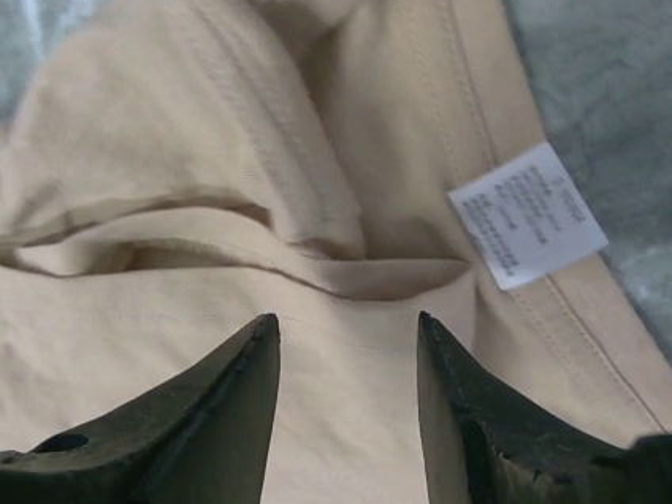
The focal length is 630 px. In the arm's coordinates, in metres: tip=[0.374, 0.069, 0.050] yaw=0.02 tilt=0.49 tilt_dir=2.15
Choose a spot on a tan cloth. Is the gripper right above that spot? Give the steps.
Tan cloth: pixel (244, 146)
Spot straight below the gripper: (371, 286)
Gap right in the image: about -0.029 m
Gap up in the image: about 0.039 m
Image right, in the arm's axes = (cos(yaw), sin(yaw)) = (cos(0.02), sin(0.02)) = (1.000, 0.020)
Image up, in the arm's axes = (-sin(yaw), cos(yaw)) = (-0.020, 1.000)
Move = gap right * image right + gap up * image up = -0.029 * (1.000, 0.020) + 0.039 * (-0.020, 1.000) = (-0.030, 0.038) m
Target = tip + move = (0.374, 0.069) + (-0.030, 0.038) = (0.344, 0.107) m
Length of the move = sqrt((-0.030)^2 + 0.038^2) = 0.048 m
Lined up (within 0.02 m)? 0.048 >= 0.02, so no
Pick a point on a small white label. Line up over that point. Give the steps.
Small white label: pixel (525, 216)
Spot straight below the gripper: (371, 286)
Gap right in the image: about 0.038 m
Gap up in the image: about 0.019 m
Image right, in the arm's axes = (cos(yaw), sin(yaw)) = (cos(0.02), sin(0.02)) = (1.000, 0.020)
Image up, in the arm's axes = (-sin(yaw), cos(yaw)) = (-0.020, 1.000)
Move = gap right * image right + gap up * image up = 0.038 * (1.000, 0.020) + 0.019 * (-0.020, 1.000) = (0.038, 0.020) m
Target = tip + move = (0.374, 0.069) + (0.038, 0.020) = (0.412, 0.089) m
Length of the move = sqrt(0.038^2 + 0.020^2) = 0.043 m
Lined up before moving (within 0.02 m)? 0.043 >= 0.02, so no
